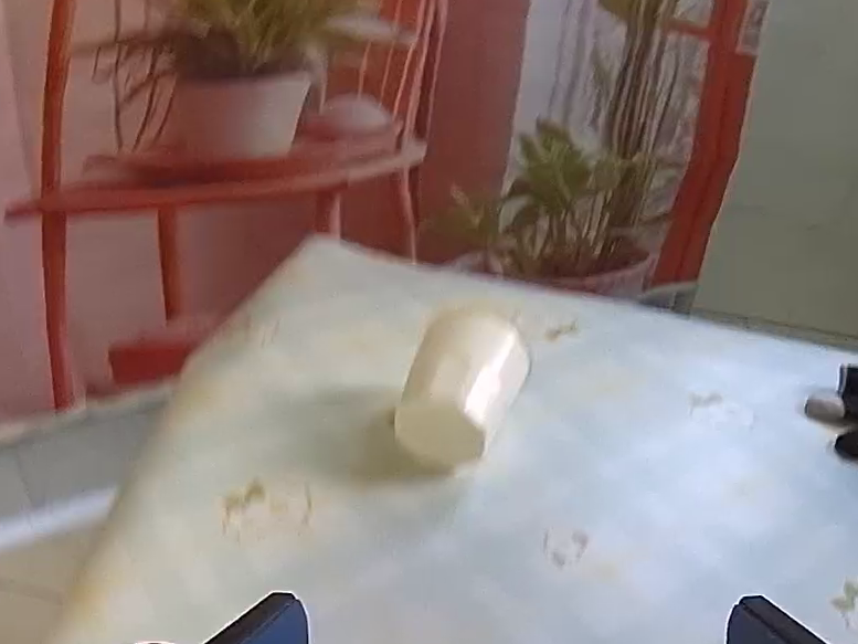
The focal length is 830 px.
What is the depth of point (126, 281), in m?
0.790
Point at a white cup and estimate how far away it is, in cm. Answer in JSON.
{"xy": [461, 400], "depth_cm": 39.5}
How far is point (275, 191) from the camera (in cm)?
82.3
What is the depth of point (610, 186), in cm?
105.6
